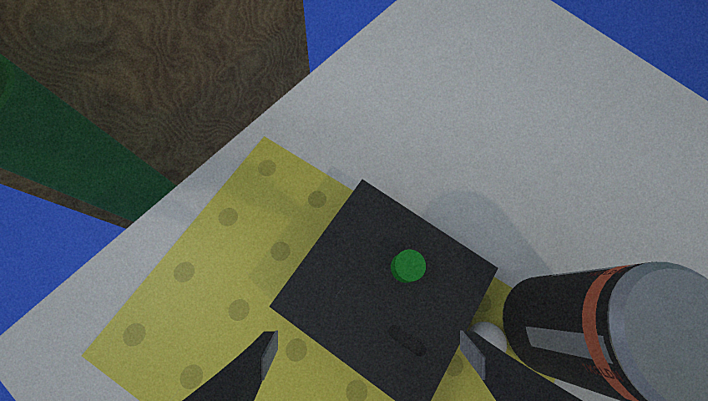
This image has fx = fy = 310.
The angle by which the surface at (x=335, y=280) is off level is 0 deg.
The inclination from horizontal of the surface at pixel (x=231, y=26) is 90 deg.
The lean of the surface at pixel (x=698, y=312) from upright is 90 deg.
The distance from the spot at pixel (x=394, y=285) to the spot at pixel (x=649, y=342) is 13 centimetres.
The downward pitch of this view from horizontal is 72 deg.
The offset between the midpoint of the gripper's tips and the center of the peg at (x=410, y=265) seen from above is 5 centimetres.
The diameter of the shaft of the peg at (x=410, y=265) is 2 centimetres.
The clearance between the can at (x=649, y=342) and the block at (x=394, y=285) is 3 centimetres.
